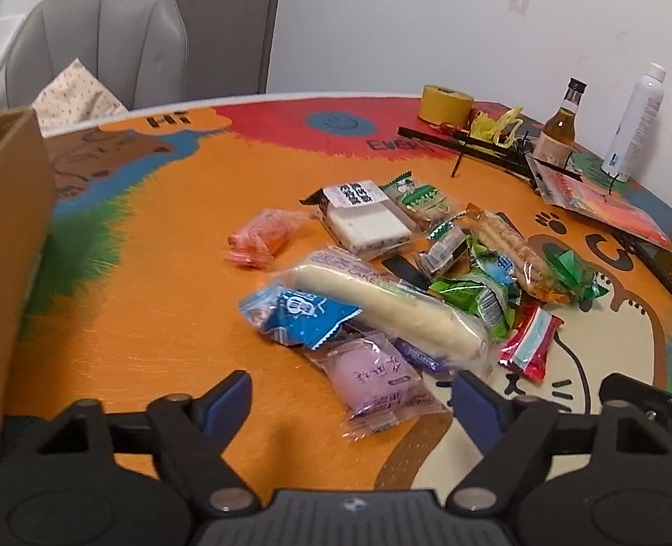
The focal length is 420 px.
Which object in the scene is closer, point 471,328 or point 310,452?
point 310,452

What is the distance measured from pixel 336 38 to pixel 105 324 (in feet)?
5.01

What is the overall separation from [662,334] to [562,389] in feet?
0.56

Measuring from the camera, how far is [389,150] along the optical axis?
0.48m

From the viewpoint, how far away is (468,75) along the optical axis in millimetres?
990

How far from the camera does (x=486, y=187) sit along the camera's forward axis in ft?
1.48

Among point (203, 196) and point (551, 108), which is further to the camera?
point (551, 108)

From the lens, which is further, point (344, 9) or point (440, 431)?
point (344, 9)

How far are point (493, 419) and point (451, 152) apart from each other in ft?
1.54

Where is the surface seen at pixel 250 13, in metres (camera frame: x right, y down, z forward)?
(-0.425, -1.249, 1.703)

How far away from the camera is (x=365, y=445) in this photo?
0.19m

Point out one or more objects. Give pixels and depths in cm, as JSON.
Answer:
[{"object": "purple packet", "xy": [374, 375], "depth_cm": 19.6}]

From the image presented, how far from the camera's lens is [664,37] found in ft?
1.73

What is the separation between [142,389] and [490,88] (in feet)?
3.43

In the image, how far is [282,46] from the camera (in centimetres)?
176.6

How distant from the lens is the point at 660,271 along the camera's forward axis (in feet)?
1.22

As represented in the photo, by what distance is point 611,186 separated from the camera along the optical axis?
585 millimetres

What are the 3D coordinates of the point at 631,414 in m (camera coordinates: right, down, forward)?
(0.073, 0.035, 0.080)
